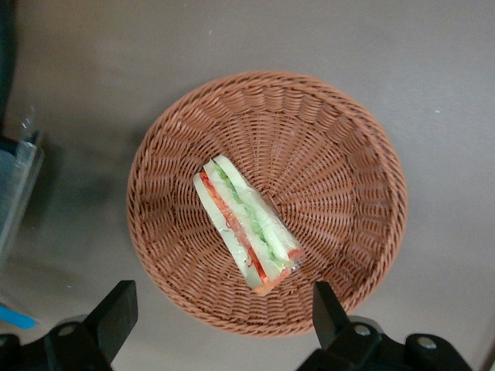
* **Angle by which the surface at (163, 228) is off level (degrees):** 60 degrees
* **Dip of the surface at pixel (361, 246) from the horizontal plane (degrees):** 59 degrees
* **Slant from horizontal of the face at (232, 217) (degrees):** 48 degrees
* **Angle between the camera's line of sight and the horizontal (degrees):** 77 degrees
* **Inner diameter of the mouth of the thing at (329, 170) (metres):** 0.27 m
